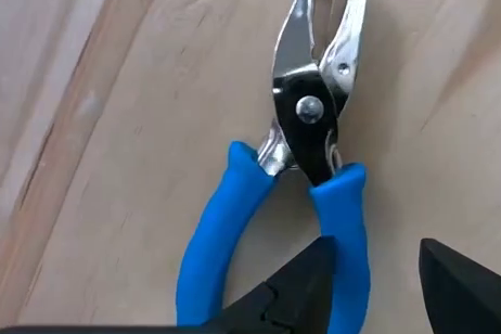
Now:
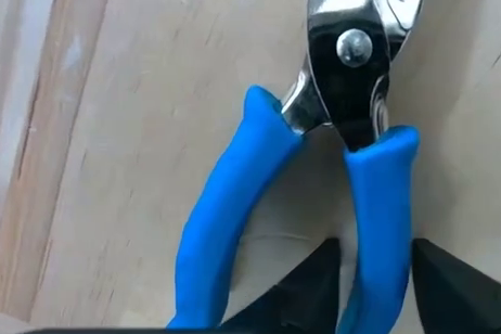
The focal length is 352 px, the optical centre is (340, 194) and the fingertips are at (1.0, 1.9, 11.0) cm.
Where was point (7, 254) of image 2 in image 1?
[0, 273]
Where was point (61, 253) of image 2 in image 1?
[52, 273]
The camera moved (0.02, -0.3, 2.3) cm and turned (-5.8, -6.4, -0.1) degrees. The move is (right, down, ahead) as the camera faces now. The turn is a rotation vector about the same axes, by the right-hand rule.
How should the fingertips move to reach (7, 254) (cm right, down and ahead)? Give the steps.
Match in image 1: (0, 273)
Lens distortion: small
Without the rotation = (0, 273) rotated by (5.8, 6.4, 0.1) degrees = (73, 230)
Shift in x = 73 - 7 = 66 px
Pixels from centre = 73 - 340 = -267 px
Depth = (focal length · move right - pixels from centre · move ahead) / shift = (352 · 0.02 - (-267) · 2.3) / 66 = (7.04 - (-614.1)) / 66 = 621.14 / 66 = 9.4 cm
Right of the camera ≈ -9.1 cm
Down from the camera ≈ 1.6 cm
Offset = (right, down, depth) - fingertips = (-9.1, 1.6, 9.4) - (1.0, 1.9, 11.0) = (-10.1, -0.3, -1.6) cm
Between the fingers? no
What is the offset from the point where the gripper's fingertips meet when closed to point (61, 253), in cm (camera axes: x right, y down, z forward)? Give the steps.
Match in image 1: (52, 273)
Lens distortion: small
Without the rotation = (52, 273) rotated by (5.8, 6.4, 0.1) degrees = (116, 231)
Shift in x = 116 - 61 = 55 px
Pixels from centre = 116 - 340 = -224 px
Depth = (focal length · move right - pixels from centre · move ahead) / shift = (352 · 0.02 - (-224) · 2.3) / 55 = (7.04 - (-515.2)) / 55 = 522.24 / 55 = 9.5 cm
Right of the camera ≈ -7.7 cm
Down from the camera ≈ 1.6 cm
Offset = (right, down, depth) - fingertips = (-7.7, 1.6, 9.5) - (1.0, 1.9, 11.0) = (-8.7, -0.3, -1.5) cm
Between the fingers? no
